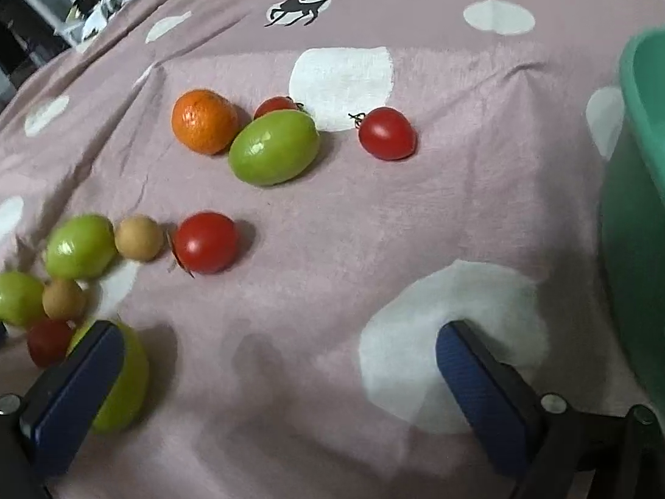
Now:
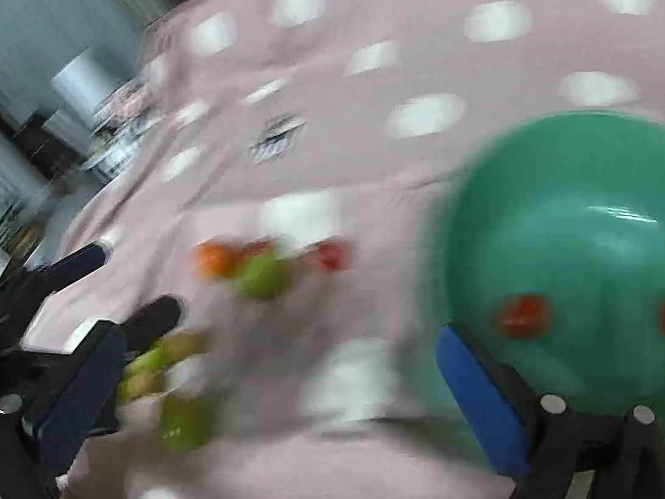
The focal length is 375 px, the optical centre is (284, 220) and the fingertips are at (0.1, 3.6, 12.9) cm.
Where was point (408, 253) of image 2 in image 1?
[508, 146]
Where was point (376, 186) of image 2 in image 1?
[454, 59]
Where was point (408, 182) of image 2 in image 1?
[515, 61]
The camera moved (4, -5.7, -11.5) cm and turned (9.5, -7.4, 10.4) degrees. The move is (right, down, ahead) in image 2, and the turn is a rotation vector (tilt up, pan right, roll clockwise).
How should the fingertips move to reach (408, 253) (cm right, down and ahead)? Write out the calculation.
In image 1: (508, 146)
Lens distortion: too large to triangulate
Depth: about 25.0 cm
Right of the camera: about 8.6 cm
Down from the camera: about 2.3 cm
From the fingertips = (right, down, depth) - fingertips = (8.6, 2.3, 25.0) - (0.1, 3.6, 12.9) = (8.5, -1.3, 12.1) cm
If I closed now, would that point be between the fingertips? no
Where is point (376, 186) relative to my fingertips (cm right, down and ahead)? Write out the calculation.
In image 1: (454, 59)
Lens distortion: too large to triangulate
Depth: about 30.4 cm
Right of the camera = (x - centre x) * depth / focal length = (376 - 284) * 30.4 / 375 = 7.5 cm
Down from the camera = (y - centre y) * depth / focal length = (186 - 220) * 30.4 / 375 = -2.8 cm
From the fingertips = (right, down, depth) - fingertips = (7.5, -2.8, 30.4) - (0.1, 3.6, 12.9) = (7.4, -6.4, 17.5) cm
If I closed now, would that point be between the fingertips? no
